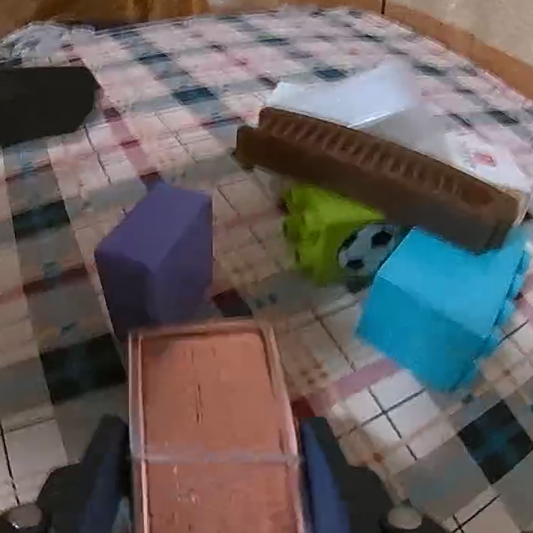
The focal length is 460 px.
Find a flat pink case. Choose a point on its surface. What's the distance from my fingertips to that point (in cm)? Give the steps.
Where the fingertips would meet: at (214, 436), depth ~ 12.9 cm
Flat pink case: at (217, 453), depth ~ 10.9 cm
Forward = object depth - fingertip depth = 10.9 - 12.9 = -2.0 cm
Right of the fingertips ~ 0.1 cm
Down from the fingertips ~ -0.1 cm
Total distance = sqrt(forward**2 + right**2 + down**2) = sqrt((-2.0)**2 + 0.1**2 + (-0.1)**2) = 2.0 cm
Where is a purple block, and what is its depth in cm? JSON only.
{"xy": [157, 266], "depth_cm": 11.8}
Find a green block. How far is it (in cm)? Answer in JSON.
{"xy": [322, 236], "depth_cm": 14.9}
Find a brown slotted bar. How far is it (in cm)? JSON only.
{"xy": [378, 176], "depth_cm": 13.6}
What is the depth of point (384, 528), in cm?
7.3
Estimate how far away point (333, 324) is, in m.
0.155
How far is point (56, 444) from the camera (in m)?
0.126
